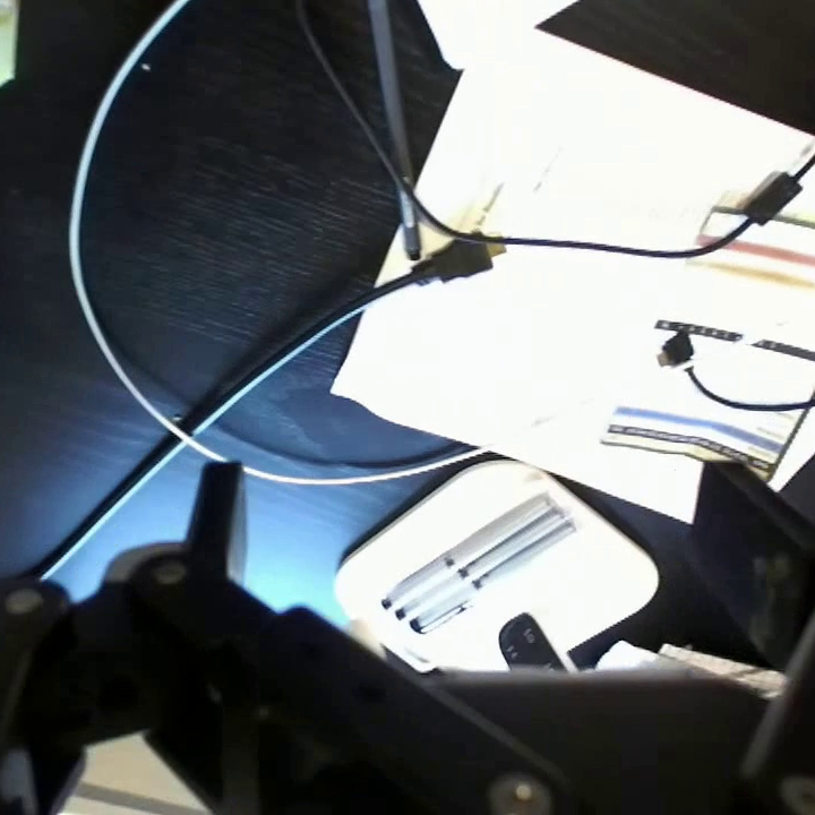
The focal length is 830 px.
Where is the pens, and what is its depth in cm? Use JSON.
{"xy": [495, 554], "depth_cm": 52.8}
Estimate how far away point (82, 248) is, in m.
0.441
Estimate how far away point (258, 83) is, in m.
0.388
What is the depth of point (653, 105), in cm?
38.4
